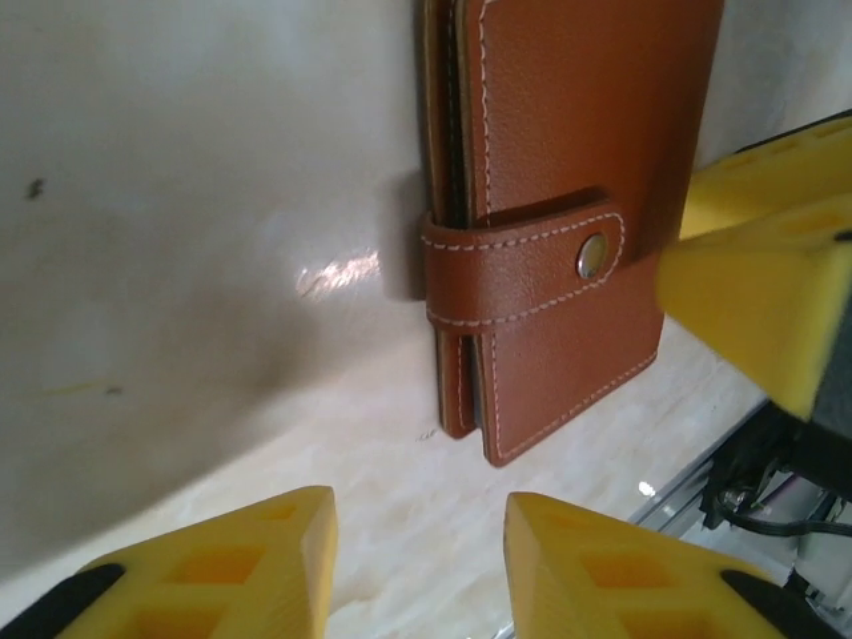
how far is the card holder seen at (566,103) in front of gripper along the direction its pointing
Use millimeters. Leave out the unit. 36
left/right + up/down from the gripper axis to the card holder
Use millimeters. 27 right, 66 up
